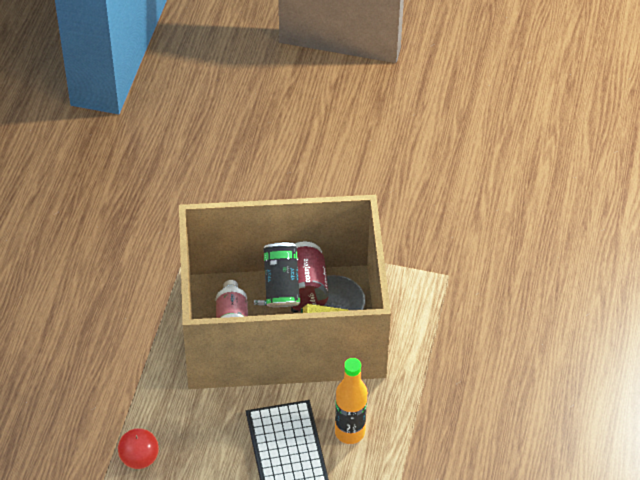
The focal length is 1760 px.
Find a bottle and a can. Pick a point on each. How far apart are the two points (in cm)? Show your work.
Bottle: pixel (351, 405), depth ≈ 335.2 cm
Can: pixel (281, 275), depth ≈ 347.8 cm
Offset across the image ≈ 28.0 cm
Depth offset = 347.8 − 335.2 = 12.6 cm
Distance = √(offset across the image² + depth offset²) = √(28.0² + 12.6²) = 30.7 cm
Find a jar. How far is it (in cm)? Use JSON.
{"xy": [311, 275], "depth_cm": 354.2}
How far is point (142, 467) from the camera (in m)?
3.391
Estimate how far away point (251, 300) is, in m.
3.673
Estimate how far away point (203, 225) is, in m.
3.589
